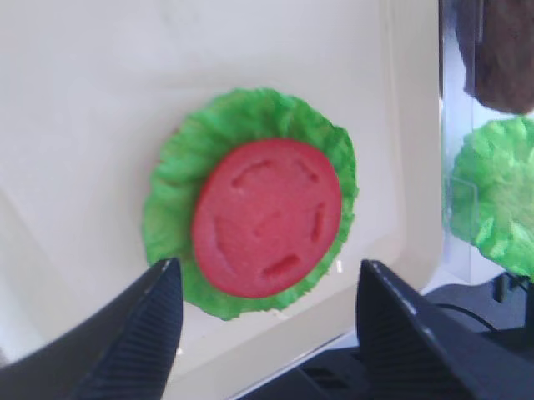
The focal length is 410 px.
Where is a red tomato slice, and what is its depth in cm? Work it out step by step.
Position in the image: (268, 212)
Edges: (241, 296), (293, 140)
Span in pixels = √((293 − 241)² + (296 − 140)²) = 164 px
True span ≈ 8.0 cm
Depth = focal length × true span ÷ span in pixels = 410 × 8.0 ÷ 164 = 20.0 cm
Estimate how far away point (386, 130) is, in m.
0.251
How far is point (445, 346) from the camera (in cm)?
7.3
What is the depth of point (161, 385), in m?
0.102
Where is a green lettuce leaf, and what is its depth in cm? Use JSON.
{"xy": [239, 117], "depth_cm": 18.3}
